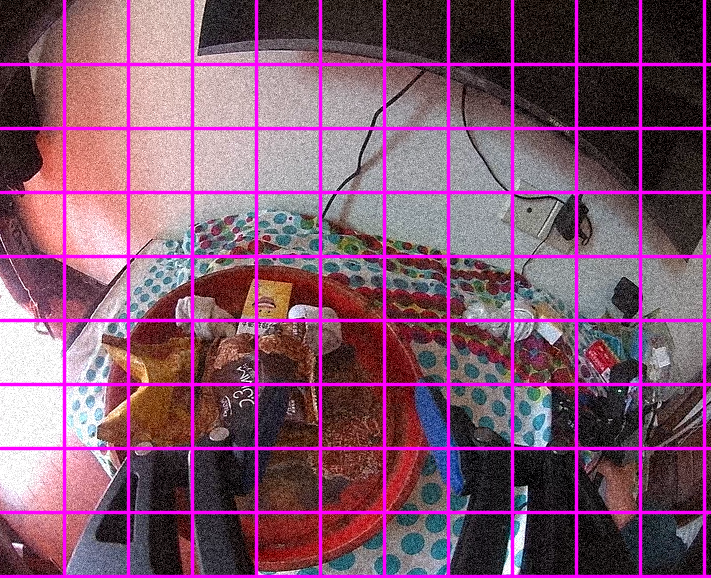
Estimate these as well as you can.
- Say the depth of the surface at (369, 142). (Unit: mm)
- 369 mm from the camera.
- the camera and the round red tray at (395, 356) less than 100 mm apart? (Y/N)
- N
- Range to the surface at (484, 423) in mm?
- I'd estimate 281 mm.
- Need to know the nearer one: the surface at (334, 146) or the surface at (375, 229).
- The surface at (334, 146) is nearer.
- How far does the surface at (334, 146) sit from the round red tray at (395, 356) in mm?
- Best guess: 331 mm.
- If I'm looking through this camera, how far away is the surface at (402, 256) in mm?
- It's about 462 mm away.
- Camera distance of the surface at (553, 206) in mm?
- About 352 mm.
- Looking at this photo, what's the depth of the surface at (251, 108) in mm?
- The depth is 344 mm.
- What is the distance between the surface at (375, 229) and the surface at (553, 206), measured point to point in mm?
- ~335 mm
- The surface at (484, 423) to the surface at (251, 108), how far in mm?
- Roughly 579 mm.
